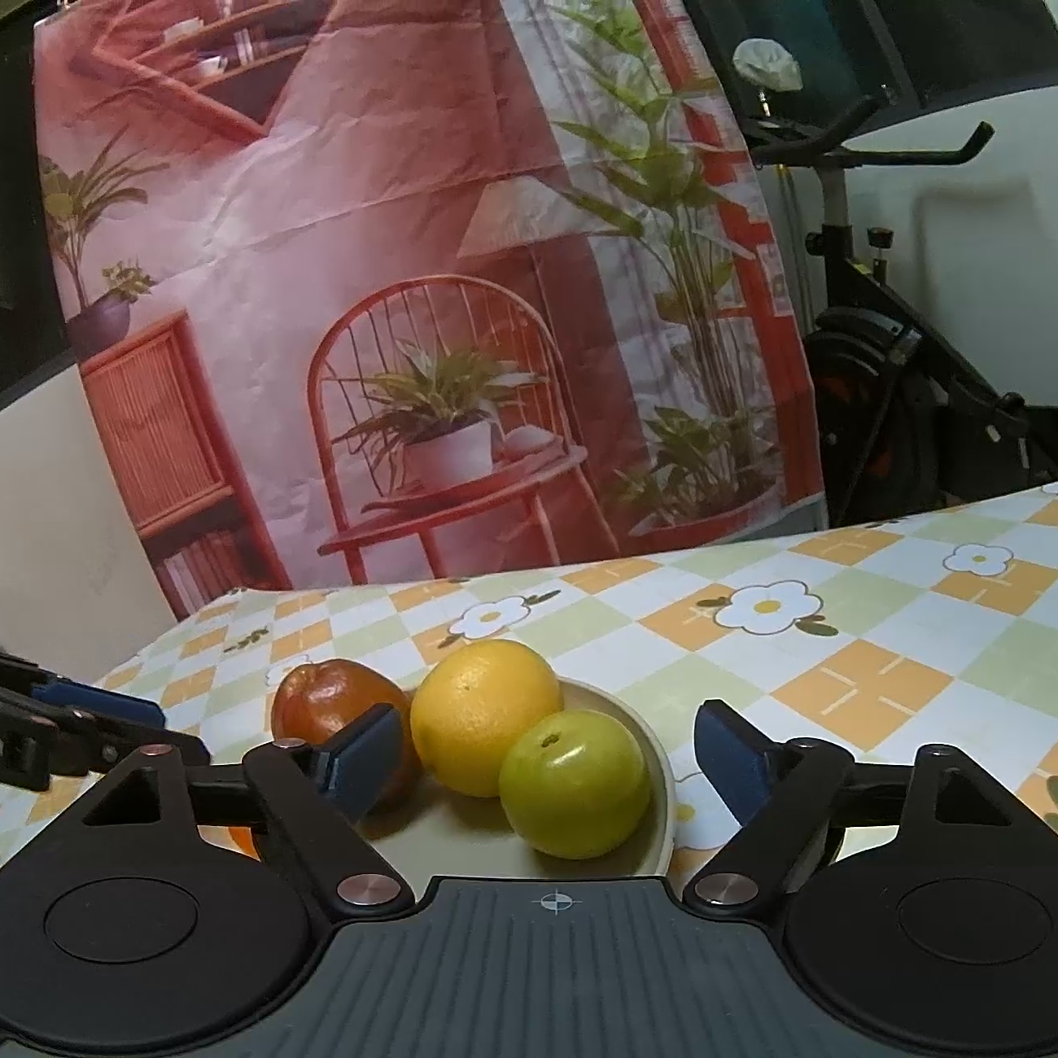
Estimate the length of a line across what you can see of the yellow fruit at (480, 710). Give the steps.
Physical size ~ 5.7 cm
Edges: (433, 774), (527, 647)
Apparent size = sqrt((527 - 433)**2 + (774 - 647)**2) = 158 px
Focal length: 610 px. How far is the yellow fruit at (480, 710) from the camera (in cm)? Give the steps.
Distance = focal length * physical size / apparent size = 610 * 5.7 / 158 = 22.0 cm
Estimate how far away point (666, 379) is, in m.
1.01
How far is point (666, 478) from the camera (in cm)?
105.6
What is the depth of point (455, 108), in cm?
76.6
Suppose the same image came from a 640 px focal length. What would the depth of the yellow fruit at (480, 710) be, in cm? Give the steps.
Distance = focal length * physical size / apparent size = 640 * 5.7 / 158 = 23.1 cm
